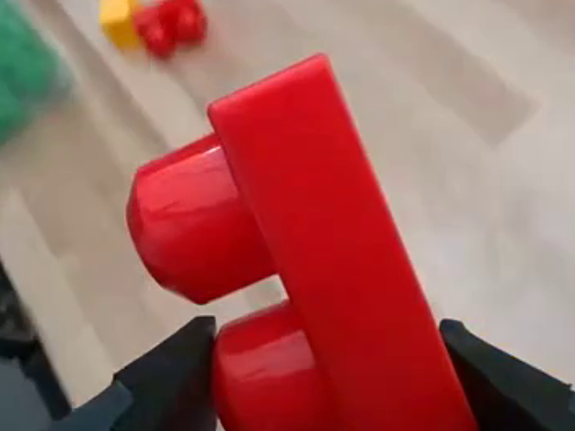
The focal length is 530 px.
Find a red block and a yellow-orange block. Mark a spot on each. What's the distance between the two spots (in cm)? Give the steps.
Red block: at (170, 22), depth ≈ 48.5 cm
Yellow-orange block: at (120, 2), depth ≈ 50.4 cm
Offset across the image ≈ 5.9 cm
Depth offset = 50.4 - 48.5 = 1.9 cm
Distance = sqrt(offset across the image^2 + depth offset^2) = sqrt(5.9^2 + 1.9^2) = 6.2 cm
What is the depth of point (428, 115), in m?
0.42
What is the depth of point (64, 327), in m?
0.44
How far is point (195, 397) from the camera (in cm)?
7.1
